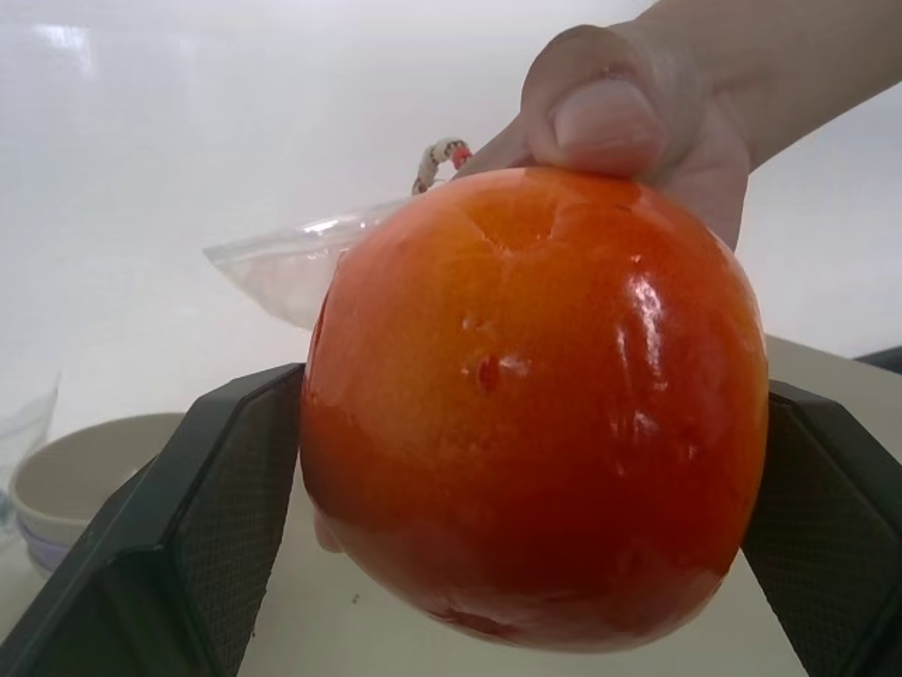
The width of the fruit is 6 cm.
